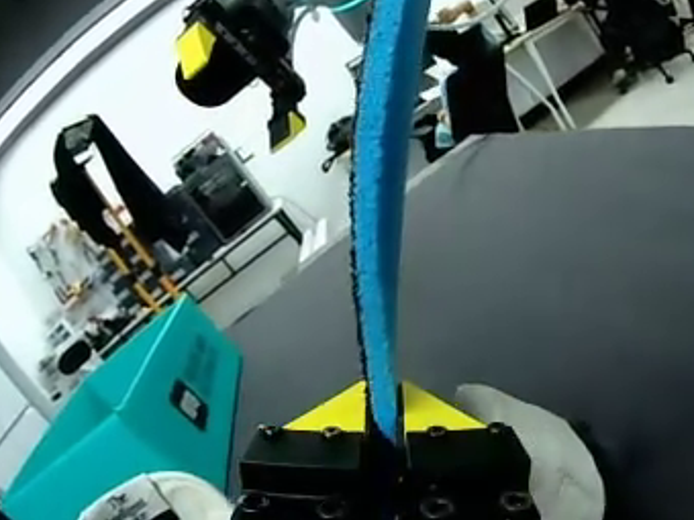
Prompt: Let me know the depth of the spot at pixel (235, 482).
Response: 0.40 metres

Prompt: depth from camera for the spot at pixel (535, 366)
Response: 0.29 metres

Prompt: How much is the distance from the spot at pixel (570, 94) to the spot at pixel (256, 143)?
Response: 2.75 metres

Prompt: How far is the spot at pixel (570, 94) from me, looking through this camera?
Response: 3.29 metres

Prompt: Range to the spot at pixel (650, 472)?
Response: 0.16 metres

